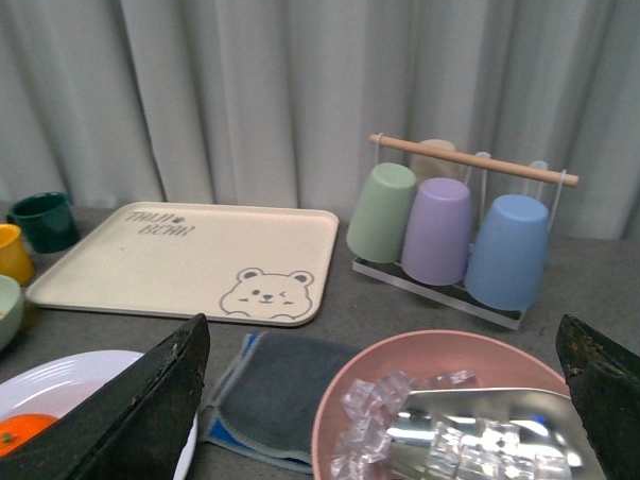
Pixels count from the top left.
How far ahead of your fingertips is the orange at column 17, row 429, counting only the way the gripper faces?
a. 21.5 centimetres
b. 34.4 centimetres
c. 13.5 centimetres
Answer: c.
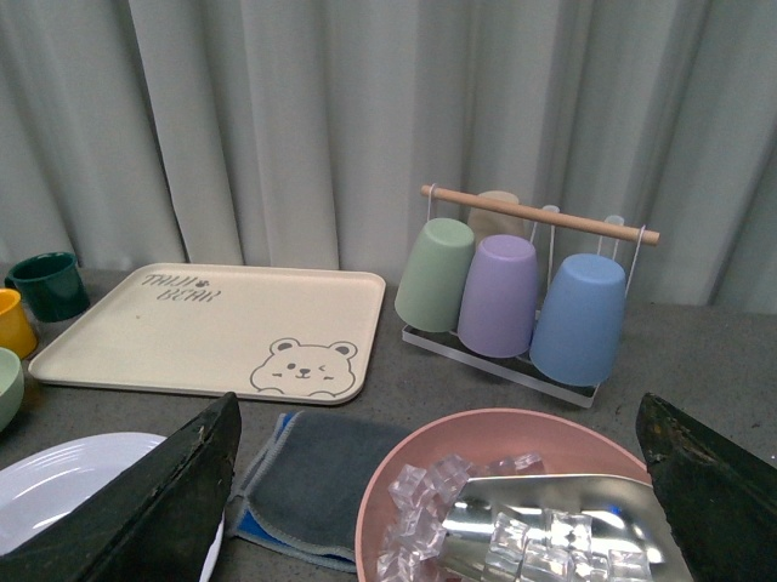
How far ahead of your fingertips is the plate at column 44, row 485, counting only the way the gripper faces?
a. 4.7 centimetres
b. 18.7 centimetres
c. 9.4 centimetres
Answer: b.
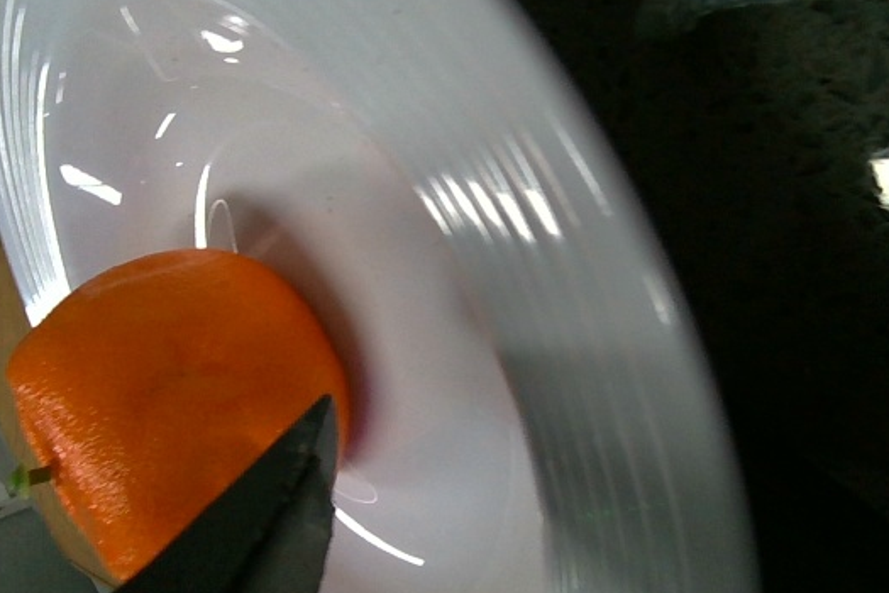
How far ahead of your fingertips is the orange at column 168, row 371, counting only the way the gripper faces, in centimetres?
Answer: 2.3 centimetres.
